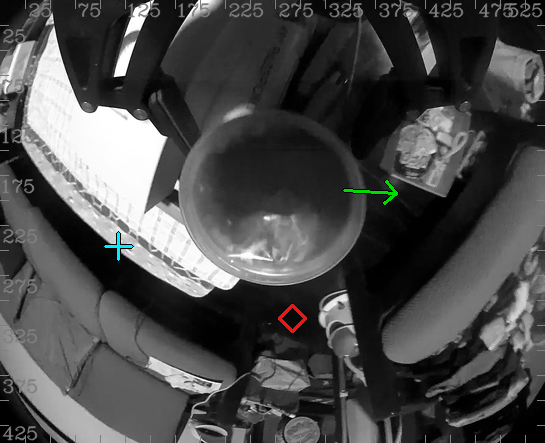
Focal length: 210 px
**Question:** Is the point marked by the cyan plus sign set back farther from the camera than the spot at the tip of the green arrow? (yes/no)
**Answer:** no

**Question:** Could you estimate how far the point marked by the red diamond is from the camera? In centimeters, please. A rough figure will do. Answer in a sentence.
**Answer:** The depth is 96 cm.

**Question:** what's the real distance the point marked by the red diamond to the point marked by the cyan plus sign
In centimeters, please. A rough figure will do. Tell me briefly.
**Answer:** 88 cm or so.

